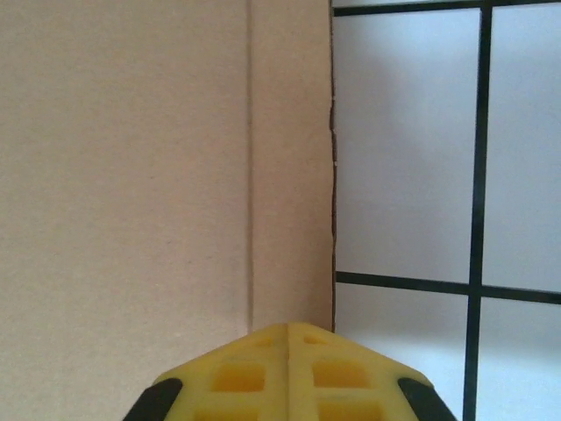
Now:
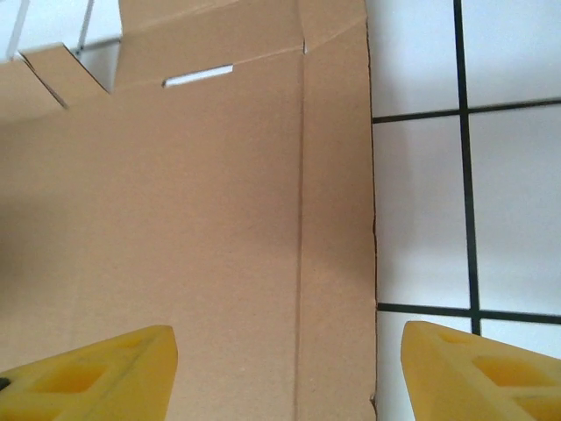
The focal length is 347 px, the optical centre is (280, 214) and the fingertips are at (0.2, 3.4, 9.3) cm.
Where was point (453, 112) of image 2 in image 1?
[470, 4]
